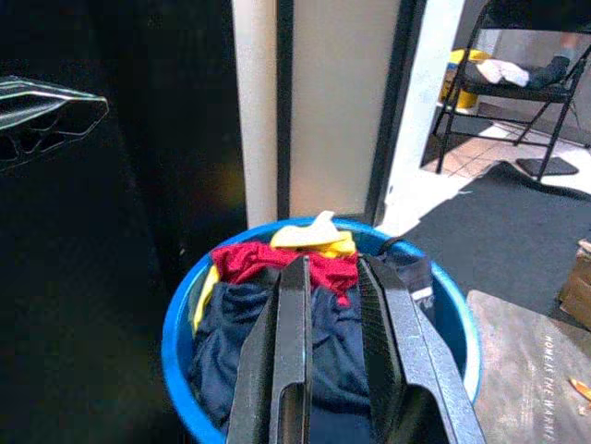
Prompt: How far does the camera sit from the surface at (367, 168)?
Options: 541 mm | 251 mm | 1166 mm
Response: 1166 mm

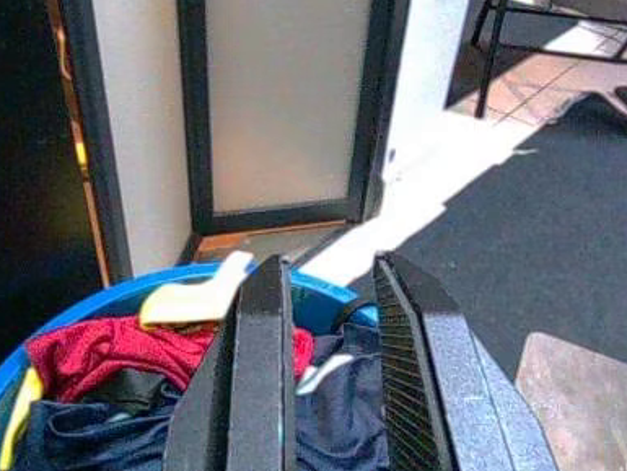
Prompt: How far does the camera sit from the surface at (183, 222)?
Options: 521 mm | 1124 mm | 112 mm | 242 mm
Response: 1124 mm

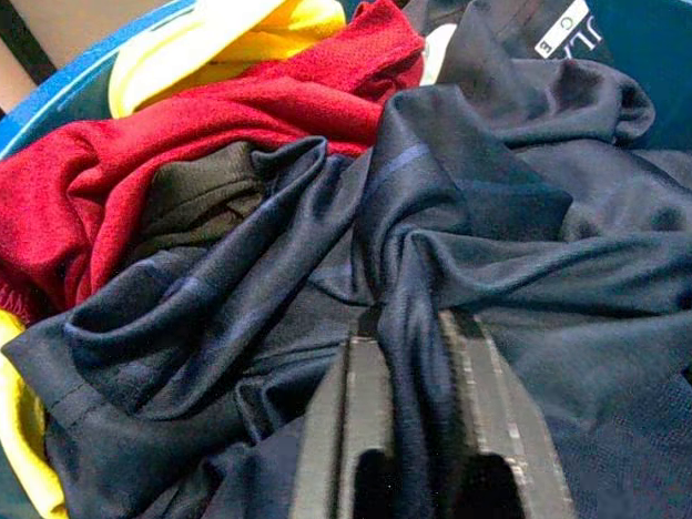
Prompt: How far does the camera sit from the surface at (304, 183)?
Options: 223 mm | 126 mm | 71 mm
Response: 126 mm

